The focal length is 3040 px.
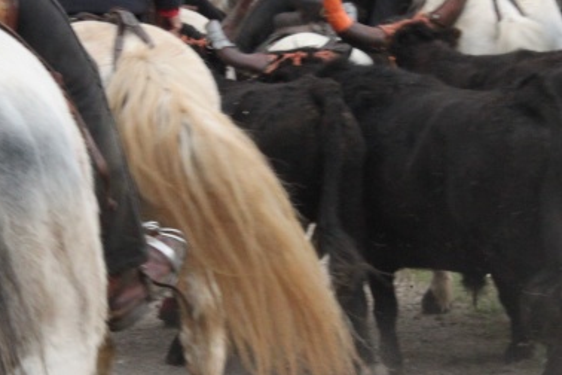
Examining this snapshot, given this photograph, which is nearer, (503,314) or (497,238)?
(497,238)

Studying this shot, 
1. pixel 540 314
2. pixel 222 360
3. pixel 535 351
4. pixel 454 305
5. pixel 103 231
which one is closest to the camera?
pixel 103 231

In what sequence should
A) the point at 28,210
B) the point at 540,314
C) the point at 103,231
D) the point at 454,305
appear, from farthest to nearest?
the point at 454,305
the point at 540,314
the point at 103,231
the point at 28,210

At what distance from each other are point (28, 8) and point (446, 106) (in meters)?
6.89

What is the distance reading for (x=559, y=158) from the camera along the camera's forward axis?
13.8 meters

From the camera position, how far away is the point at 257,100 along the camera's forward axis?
1576 cm

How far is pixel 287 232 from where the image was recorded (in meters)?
9.51

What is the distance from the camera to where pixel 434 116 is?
14.8 m

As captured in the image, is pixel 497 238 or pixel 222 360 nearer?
pixel 222 360

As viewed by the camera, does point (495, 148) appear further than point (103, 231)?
Yes

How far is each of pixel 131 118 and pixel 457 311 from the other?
9.29m

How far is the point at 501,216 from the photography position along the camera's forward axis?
14.1 m

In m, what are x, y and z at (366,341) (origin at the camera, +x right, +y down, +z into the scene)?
(0.42, 0.75, 14.83)

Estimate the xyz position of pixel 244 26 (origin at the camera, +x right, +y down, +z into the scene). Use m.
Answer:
(-0.23, -1.02, 19.19)

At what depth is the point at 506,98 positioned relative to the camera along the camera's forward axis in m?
14.3

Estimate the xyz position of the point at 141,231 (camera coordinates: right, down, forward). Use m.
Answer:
(-0.37, 0.12, 8.17)

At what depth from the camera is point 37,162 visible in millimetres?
6411

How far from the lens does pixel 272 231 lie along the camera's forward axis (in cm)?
946

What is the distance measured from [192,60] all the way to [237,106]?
194 inches

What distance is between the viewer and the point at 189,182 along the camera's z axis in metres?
9.51

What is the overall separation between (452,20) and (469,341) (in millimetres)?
2070

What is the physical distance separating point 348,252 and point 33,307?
332 inches

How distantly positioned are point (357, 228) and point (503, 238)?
47.2 inches
